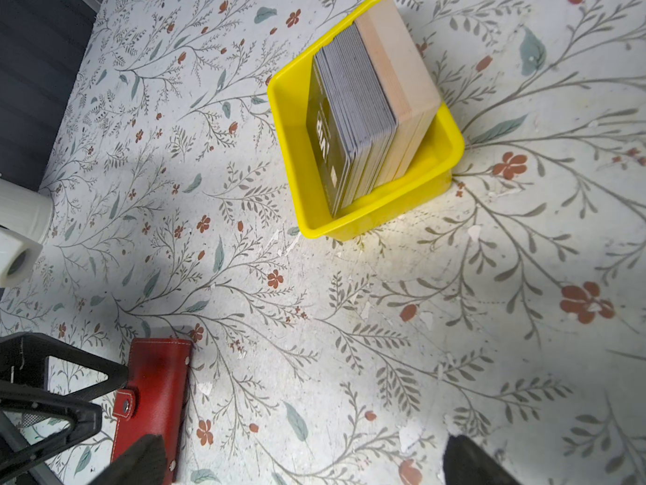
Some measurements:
Input: Break down the path from the hand to the yellow tray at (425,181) into its three gripper-frame parts. Give it in millimeters. Roughly is fine. Return JSON. Use signs: + is left and up and forward.
Output: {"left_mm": -57, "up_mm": 57, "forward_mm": 96}
Input: What distance lies between the red card holder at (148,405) and the tips of the gripper in millimeters? Roughly is fine. Return JSON.
Output: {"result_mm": 202}
